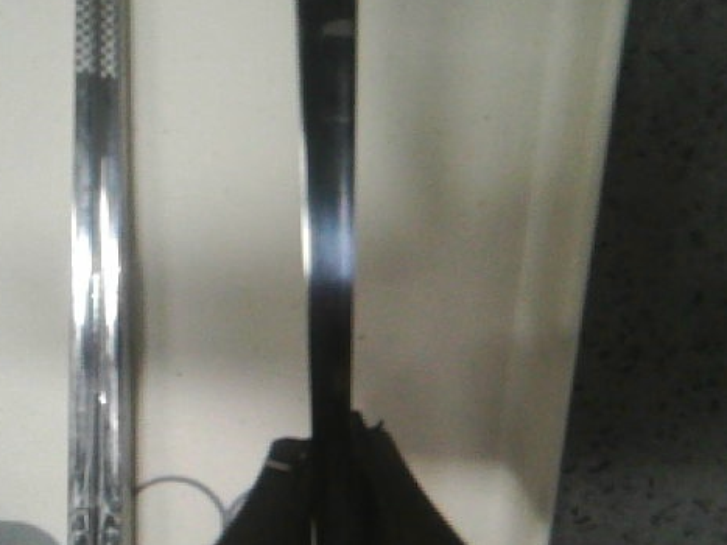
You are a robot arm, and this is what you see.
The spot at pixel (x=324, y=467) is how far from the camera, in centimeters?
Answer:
10.3 cm
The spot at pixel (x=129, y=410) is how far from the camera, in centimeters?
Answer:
15.2 cm
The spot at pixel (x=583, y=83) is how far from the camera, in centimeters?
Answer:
13.7 cm
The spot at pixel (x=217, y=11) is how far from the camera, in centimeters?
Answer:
13.5 cm
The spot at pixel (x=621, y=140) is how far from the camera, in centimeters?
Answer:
14.3 cm
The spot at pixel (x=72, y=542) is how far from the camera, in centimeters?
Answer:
15.7 cm
